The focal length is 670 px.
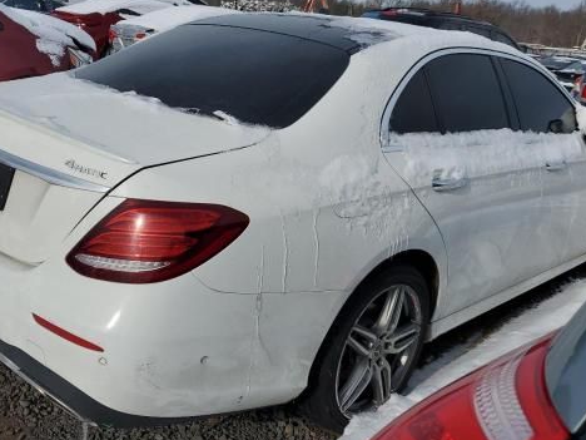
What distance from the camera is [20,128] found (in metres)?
2.18

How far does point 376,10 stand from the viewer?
35.0 ft

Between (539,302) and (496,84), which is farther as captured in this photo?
(539,302)

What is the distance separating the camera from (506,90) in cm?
348

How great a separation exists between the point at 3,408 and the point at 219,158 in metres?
1.38

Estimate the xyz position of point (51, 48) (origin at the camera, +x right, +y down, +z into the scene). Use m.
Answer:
(-1.98, -1.41, 5.44)

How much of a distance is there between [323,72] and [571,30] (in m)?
69.1

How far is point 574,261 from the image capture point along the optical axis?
13.8 ft

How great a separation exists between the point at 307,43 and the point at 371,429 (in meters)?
1.60

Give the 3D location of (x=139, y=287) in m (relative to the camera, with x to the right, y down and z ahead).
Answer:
(-0.43, 0.19, 1.87)

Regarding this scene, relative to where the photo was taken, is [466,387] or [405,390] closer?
[466,387]

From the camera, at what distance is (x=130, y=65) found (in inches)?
116

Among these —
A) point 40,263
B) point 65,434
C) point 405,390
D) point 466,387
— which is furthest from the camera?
point 405,390

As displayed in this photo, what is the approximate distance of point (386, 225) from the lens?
2.45 m

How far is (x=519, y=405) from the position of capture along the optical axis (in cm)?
112

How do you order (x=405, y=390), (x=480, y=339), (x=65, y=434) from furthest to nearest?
(x=480, y=339) > (x=405, y=390) > (x=65, y=434)

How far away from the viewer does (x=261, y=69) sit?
8.85ft

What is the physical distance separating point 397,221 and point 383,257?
0.15m

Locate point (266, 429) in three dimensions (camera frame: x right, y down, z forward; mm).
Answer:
(-107, 828, 2684)

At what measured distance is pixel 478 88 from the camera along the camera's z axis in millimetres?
3265

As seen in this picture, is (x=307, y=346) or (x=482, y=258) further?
(x=482, y=258)

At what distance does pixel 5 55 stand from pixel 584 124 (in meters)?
4.15

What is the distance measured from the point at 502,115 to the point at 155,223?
215 centimetres
